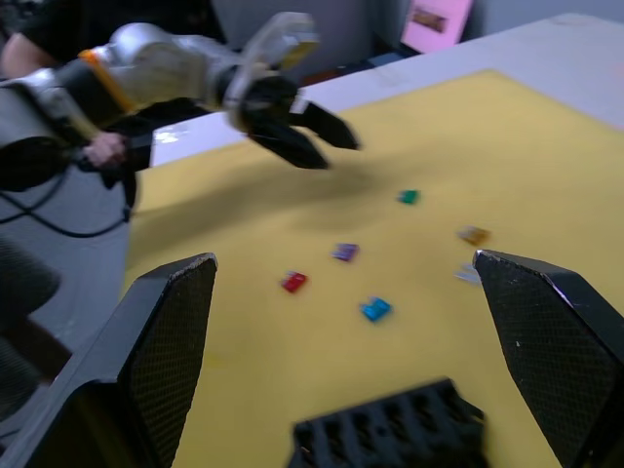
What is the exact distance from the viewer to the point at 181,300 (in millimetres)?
78

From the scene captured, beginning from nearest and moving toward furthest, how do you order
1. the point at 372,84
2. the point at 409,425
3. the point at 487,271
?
the point at 487,271 → the point at 409,425 → the point at 372,84

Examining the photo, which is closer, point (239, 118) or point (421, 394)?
point (421, 394)

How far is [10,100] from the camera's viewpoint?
30.8 cm

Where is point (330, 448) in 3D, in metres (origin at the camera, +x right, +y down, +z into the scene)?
(0.008, 0.113, 0.195)

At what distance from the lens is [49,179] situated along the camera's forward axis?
34.8cm

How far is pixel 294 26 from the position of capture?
338mm

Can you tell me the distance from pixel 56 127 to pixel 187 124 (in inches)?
11.00

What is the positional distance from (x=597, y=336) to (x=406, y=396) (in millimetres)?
166

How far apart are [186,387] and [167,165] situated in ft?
1.63

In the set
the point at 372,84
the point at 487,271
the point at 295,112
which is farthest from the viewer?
the point at 372,84

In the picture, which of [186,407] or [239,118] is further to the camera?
[239,118]

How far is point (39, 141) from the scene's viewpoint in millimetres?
317

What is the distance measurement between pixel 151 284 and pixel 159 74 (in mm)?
338

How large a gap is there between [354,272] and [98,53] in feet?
0.97

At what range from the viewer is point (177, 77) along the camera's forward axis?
1.189 ft

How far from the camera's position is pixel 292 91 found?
364 millimetres

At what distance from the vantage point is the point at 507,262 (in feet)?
0.29

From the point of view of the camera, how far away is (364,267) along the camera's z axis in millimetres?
316

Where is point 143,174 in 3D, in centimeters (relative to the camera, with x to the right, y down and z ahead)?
(-23.8, -7.9, 52.9)

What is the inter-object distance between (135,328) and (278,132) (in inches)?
12.48

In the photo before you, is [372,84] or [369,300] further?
[372,84]

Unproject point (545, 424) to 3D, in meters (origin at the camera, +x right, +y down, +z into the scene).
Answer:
(0.046, 0.039, 0.075)
